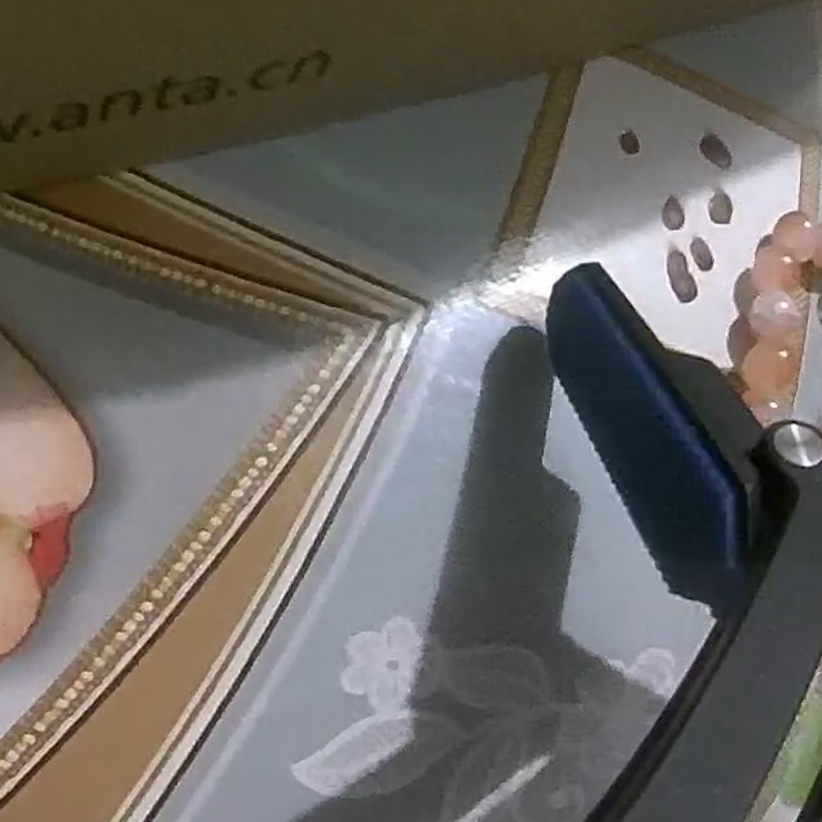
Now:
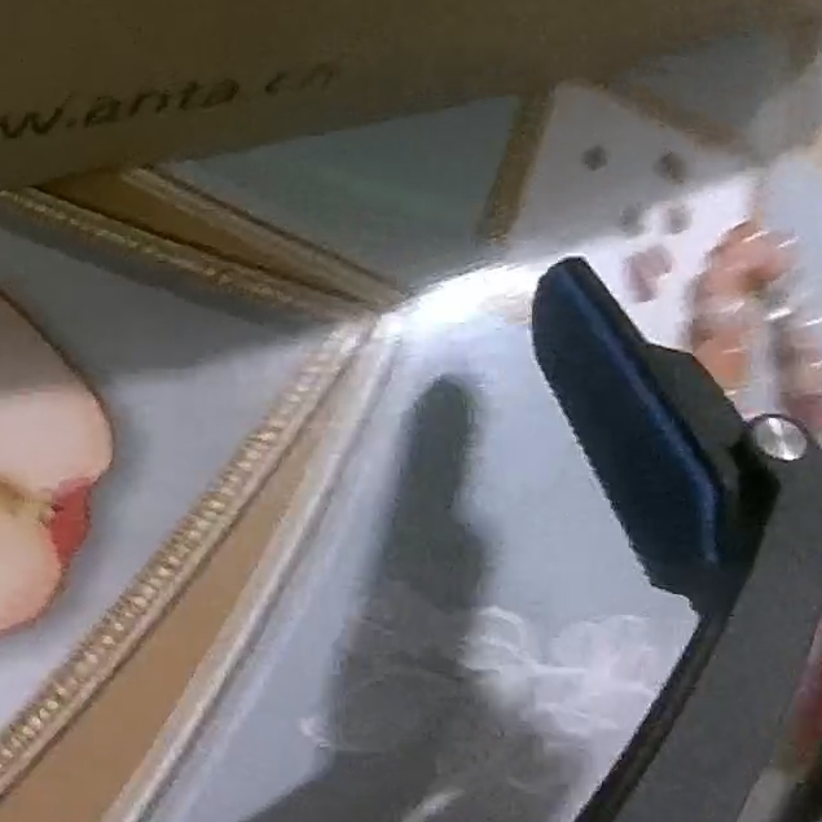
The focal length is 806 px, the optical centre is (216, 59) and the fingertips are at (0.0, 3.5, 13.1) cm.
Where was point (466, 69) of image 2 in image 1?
[480, 49]
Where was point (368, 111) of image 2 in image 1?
[372, 99]
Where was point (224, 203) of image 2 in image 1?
[215, 208]
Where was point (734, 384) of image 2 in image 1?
[782, 389]
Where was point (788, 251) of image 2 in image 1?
out of view
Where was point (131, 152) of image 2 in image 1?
[111, 155]
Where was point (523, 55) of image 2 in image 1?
[542, 30]
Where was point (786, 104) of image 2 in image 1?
out of view
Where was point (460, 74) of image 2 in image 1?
[473, 55]
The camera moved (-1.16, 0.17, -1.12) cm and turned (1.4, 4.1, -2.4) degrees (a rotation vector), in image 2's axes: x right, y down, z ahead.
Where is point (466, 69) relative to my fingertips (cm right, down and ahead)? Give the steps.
Match in image 1: (480, 49)
Lens distortion: small
Without the rotation = (480, 49) rotated by (-1.4, -4.1, 2.4) degrees = (417, 78)
Parallax in x = 417 - 466 = -49 px
Pixels from centre = 417 - 216 = 201 px
Depth = (focal length * move right - pixels from centre * move ahead) / parallax = (806 * (-1.16) - 201 * (-1.12)) / (-49) = (-934.96 - (-225.12)) / (-49) = -709.84 / (-49) = 14.5 cm
Right of the camera ~ 4.7 cm
Down from the camera ~ 0.2 cm
Offset = (right, down, depth) - fingertips = (4.7, 0.2, 14.5) - (0.0, 3.5, 13.1) = (4.7, -3.3, 1.4) cm
Between the fingers? no
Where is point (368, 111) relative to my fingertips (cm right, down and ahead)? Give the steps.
Match in image 1: (372, 99)
Lens distortion: small
Without the rotation = (372, 99) rotated by (-1.4, -4.1, 2.4) degrees = (311, 123)
Parallax in x = 311 - 368 = -57 px
Pixels from centre = 311 - 216 = 95 px
Depth = (focal length * move right - pixels from centre * move ahead) / parallax = (806 * (-1.16) - 95 * (-1.12)) / (-57) = (-934.96 - (-106.4)) / (-57) = -828.56 / (-57) = 14.5 cm
Right of the camera = (x - centre x) * depth / focal length = (368 - 216) * 14.5 / 806 = 2.7 cm
Down from the camera = (y - centre y) * depth / focal length = (111 - 59) * 14.5 / 806 = 0.9 cm
Offset = (right, down, depth) - fingertips = (2.7, 0.9, 14.5) - (0.0, 3.5, 13.1) = (2.7, -2.6, 1.4) cm
Between the fingers? no
